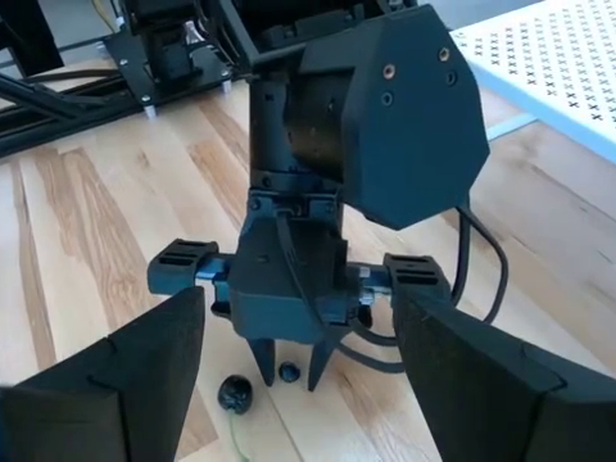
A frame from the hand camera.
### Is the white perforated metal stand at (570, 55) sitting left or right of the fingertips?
Hmm, right.

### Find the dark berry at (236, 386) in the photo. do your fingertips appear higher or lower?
The fingertips are higher in the photo.

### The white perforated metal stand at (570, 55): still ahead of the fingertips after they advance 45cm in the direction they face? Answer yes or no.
no

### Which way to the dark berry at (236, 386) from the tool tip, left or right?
Easy: left.

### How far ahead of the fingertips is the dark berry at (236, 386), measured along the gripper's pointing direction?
Close to 13.1cm.

